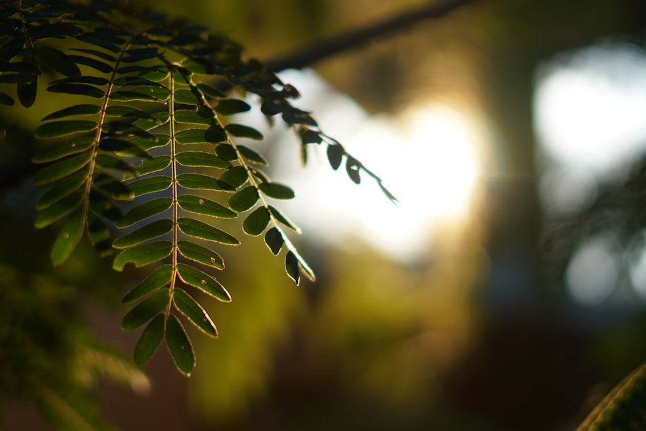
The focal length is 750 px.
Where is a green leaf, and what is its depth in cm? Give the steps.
Location: (63, 128)
Opposite edges: (33, 132), (96, 123)
Apparent size = √((96 - 33)² + (132 - 123)²) = 64 px
Physical size ≈ 1.4 cm
Distance = focal length · physical size / apparent size = 750 · 1.4 / 64 = 16.4 cm
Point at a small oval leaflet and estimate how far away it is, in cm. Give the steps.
Location: (205, 231)
Opposite edges: (177, 221), (239, 243)
Apparent size = √((239 - 177)² + (243 - 221)²) = 66 px
Physical size ≈ 1.6 cm
Distance = focal length · physical size / apparent size = 750 · 1.6 / 66 = 18.2 cm
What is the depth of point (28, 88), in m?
0.167
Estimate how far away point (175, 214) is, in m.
0.175
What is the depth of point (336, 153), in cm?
17.8
